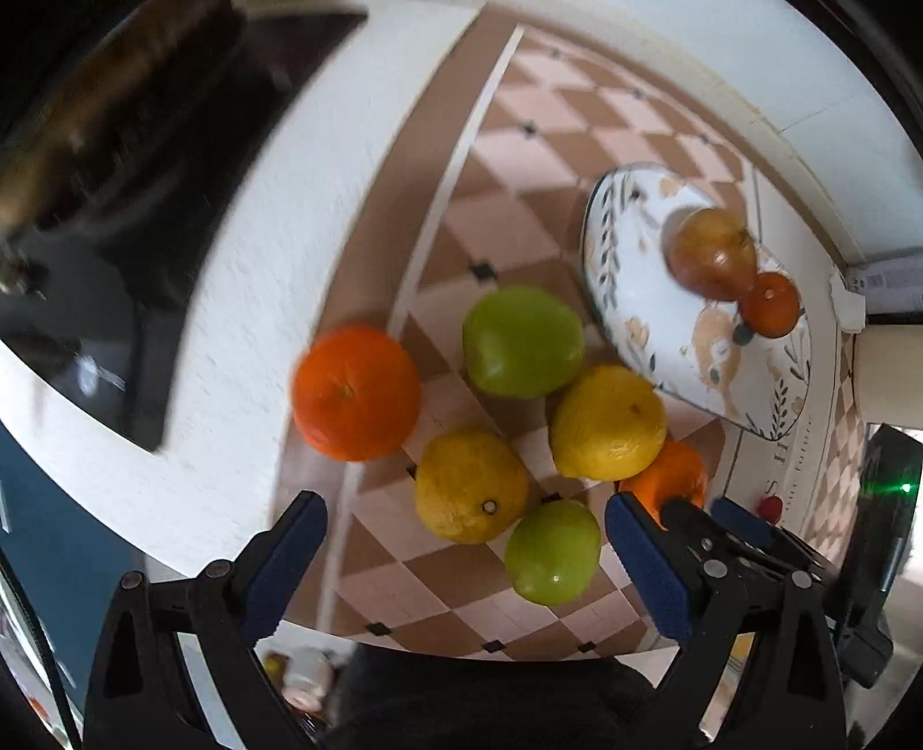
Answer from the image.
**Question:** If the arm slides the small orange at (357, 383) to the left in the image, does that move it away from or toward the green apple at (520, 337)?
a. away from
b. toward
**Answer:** a.

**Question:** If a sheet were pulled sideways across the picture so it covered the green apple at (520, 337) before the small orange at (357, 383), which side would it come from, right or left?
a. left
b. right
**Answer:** b.

